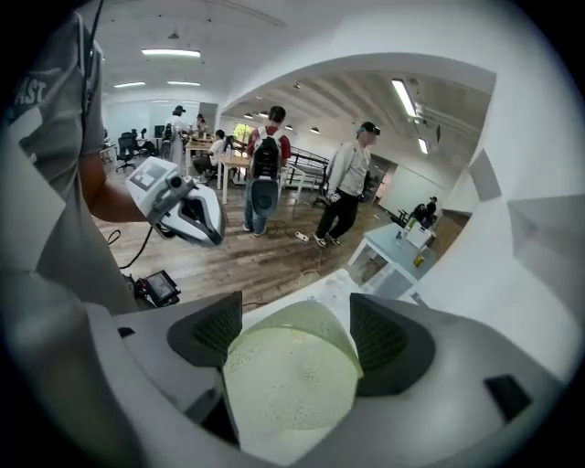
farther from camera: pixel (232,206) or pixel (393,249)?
Pixel (232,206).
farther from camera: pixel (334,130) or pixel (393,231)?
Pixel (334,130).
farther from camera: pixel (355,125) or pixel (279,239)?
Pixel (355,125).
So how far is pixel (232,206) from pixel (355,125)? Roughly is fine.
5.8 meters.
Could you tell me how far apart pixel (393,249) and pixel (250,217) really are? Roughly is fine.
1.7 meters.
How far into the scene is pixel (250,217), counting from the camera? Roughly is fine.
1.8 meters.
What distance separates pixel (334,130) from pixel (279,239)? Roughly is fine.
5.9 meters.
